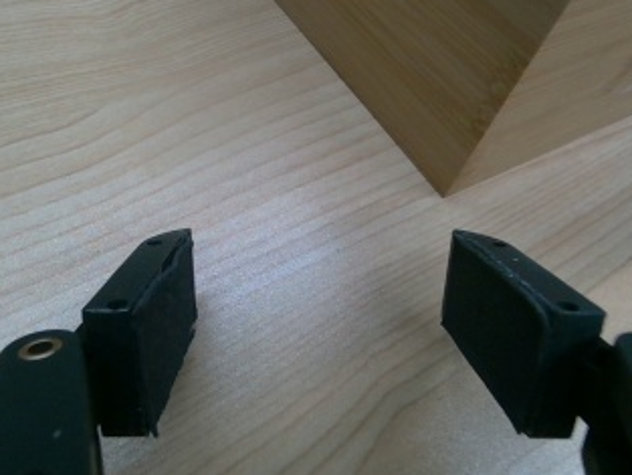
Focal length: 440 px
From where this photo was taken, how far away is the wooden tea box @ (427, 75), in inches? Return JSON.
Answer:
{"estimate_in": 4.8}
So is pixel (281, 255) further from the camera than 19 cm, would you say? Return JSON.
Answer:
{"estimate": false}
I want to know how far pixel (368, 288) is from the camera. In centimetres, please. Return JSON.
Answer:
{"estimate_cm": 11.6}
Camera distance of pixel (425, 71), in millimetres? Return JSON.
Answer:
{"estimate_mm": 121}
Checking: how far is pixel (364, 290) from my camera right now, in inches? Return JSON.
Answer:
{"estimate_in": 4.6}
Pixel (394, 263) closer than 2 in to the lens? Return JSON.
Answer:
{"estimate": false}
